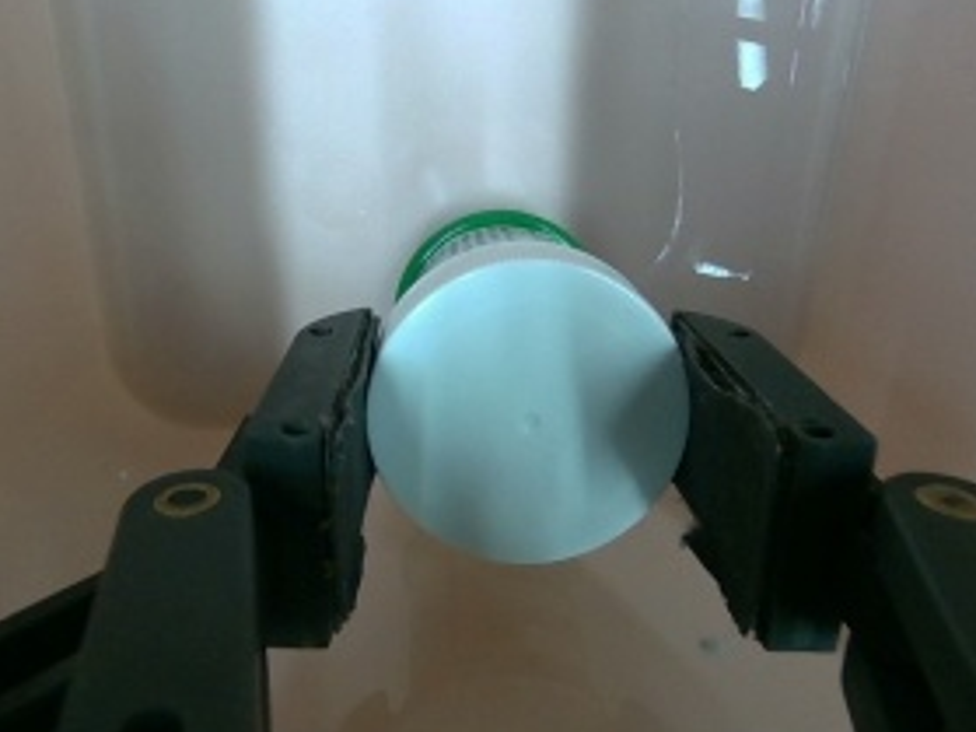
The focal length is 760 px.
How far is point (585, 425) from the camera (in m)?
0.089
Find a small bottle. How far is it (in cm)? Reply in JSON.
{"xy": [529, 380], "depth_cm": 8.7}
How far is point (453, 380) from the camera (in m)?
0.088
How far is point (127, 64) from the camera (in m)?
0.133
